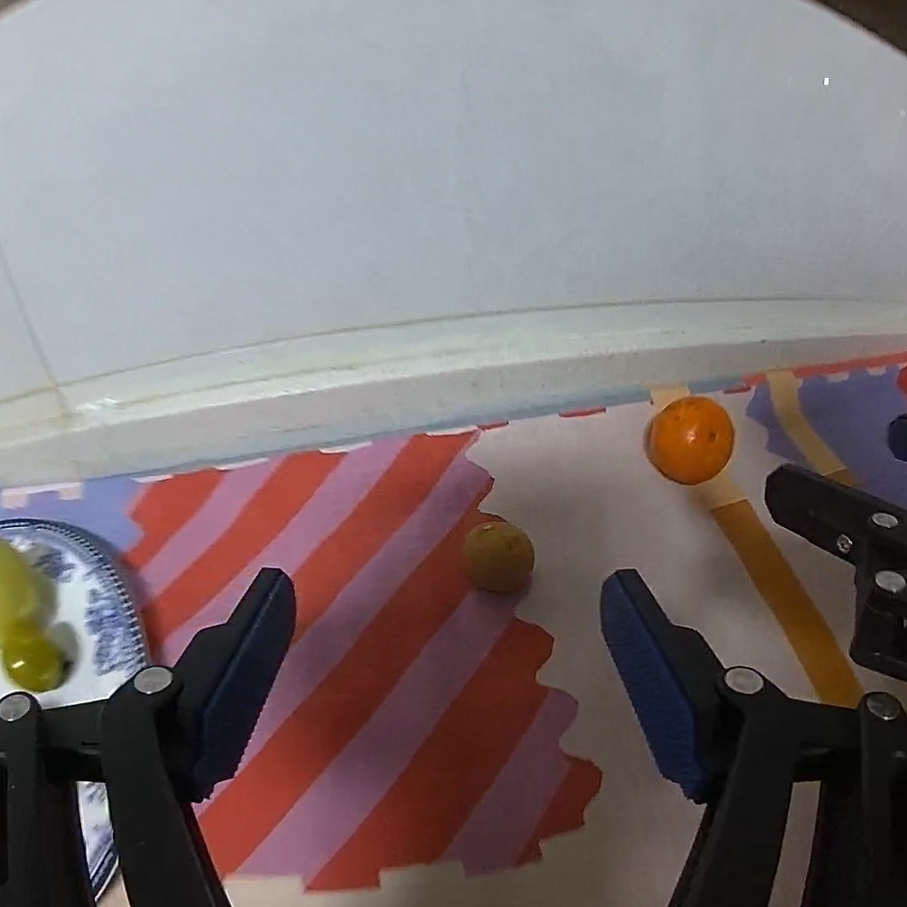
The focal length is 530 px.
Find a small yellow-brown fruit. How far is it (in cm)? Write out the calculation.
Position in the image: (497, 557)
Opposite edges: (493, 593), (503, 519)
Size in pixels = √((503 − 493)² + (593 − 519)²) = 75 px
True size ≈ 2.9 cm
Distance from the camera = focal length × true size / size in pixels = 530 × 2.9 / 75 = 20.5 cm
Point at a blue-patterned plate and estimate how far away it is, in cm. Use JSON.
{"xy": [110, 629], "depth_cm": 17.2}
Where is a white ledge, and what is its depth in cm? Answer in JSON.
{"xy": [453, 381], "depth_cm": 24.7}
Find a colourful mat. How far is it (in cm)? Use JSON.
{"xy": [418, 714], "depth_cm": 16.5}
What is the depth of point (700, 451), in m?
0.223
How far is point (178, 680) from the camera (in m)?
0.072
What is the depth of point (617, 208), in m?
0.218
